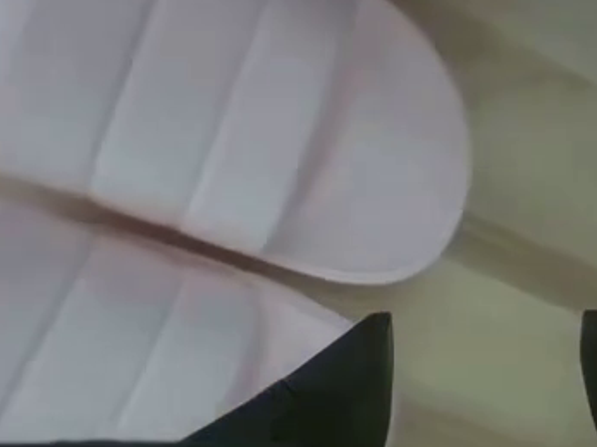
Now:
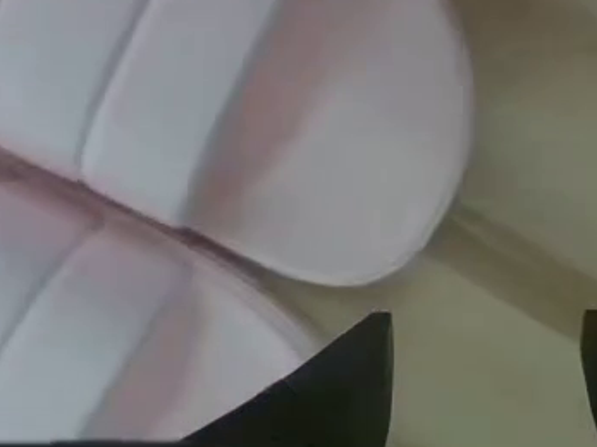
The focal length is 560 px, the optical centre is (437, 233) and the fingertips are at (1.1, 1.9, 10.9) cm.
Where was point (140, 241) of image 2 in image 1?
[219, 275]
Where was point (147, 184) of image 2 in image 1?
[244, 220]
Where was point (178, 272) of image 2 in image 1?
[249, 294]
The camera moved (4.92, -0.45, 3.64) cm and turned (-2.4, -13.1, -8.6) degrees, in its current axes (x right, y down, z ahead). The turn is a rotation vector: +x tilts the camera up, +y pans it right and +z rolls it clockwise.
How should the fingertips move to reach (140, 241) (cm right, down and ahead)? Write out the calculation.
Same point in image 1: (219, 275)
Lens distortion: small
Corrected for the turn = (219, 275) rotated by (2.4, 13.1, 8.6) degrees = (355, 228)
Parallax in x = 355 - 140 = 215 px
Pixels from centre = 355 - 437 = -82 px
Depth = (focal length * move right - pixels from centre * move ahead) / parallax = (560 * 4.92 - (-82) * 3.64) / 215 = (2755.2 - (-298.48)) / 215 = 3053.68 / 215 = 14.2 cm
Right of the camera = (x - centre x) * depth / focal length = (140 - 437) * 14.2 / 560 = -7.5 cm
Down from the camera = (y - centre y) * depth / focal length = (241 - 233) * 14.2 / 560 = 0.2 cm
Offset = (right, down, depth) - fingertips = (-7.5, 0.2, 14.2) - (1.1, 1.9, 10.9) = (-8.6, -1.7, 3.3) cm
Between the fingers? no
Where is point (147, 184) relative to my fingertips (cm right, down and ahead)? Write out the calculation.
Same point in image 1: (244, 220)
Lens distortion: small
Corrected for the turn = (244, 220) rotated by (2.4, 13.1, 8.6) degrees = (384, 180)
Parallax in x = 384 - 147 = 237 px
Pixels from centre = 384 - 437 = -53 px
Depth = (focal length * move right - pixels from centre * move ahead) / parallax = (560 * 4.92 - (-53) * 3.64) / 237 = (2755.2 - (-192.92)) / 237 = 2948.12 / 237 = 12.4 cm
Right of the camera = (x - centre x) * depth / focal length = (147 - 437) * 12.4 / 560 = -6.4 cm
Down from the camera = (y - centre y) * depth / focal length = (184 - 233) * 12.4 / 560 = -1.1 cm
Offset = (right, down, depth) - fingertips = (-6.4, -1.1, 12.4) - (1.1, 1.9, 10.9) = (-7.5, -3.0, 1.5) cm
Between the fingers? no
